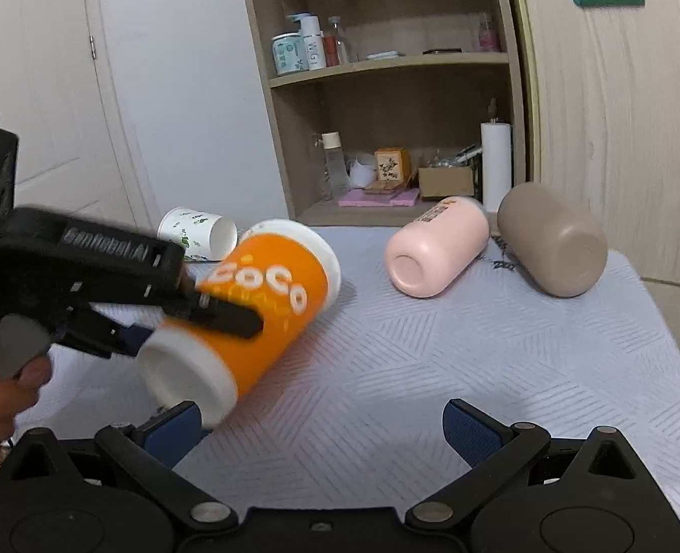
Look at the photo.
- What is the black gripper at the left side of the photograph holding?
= An orange and white cup
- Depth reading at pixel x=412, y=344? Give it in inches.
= 10.4
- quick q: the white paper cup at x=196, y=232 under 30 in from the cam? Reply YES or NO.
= YES
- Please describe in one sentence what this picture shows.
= A black gripper at the left holds an orange and white cup above a pale patterned cloth on which a white cup, a pink container and a taupe container lie on their sides, with open shelves of assorted items behind.
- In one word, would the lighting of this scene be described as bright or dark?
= Bright
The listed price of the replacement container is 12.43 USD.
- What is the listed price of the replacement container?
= 12.43 USD
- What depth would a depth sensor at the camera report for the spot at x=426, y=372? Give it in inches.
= 9.3
